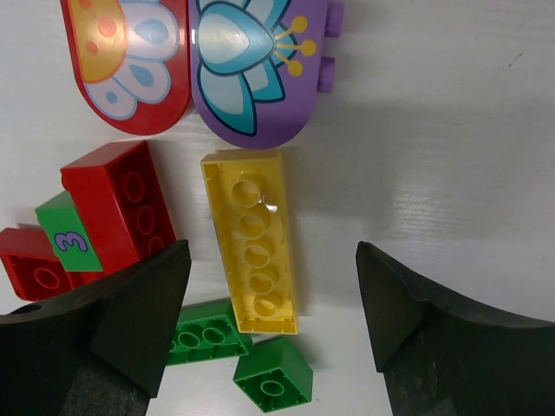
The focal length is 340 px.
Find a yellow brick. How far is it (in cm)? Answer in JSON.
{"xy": [244, 179], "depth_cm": 13.6}
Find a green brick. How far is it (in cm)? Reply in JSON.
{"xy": [274, 376], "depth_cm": 18.0}
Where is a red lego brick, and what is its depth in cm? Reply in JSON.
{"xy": [113, 185], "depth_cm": 12.5}
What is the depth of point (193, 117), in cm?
13.9
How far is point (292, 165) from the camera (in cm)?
14.3
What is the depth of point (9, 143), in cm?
15.6
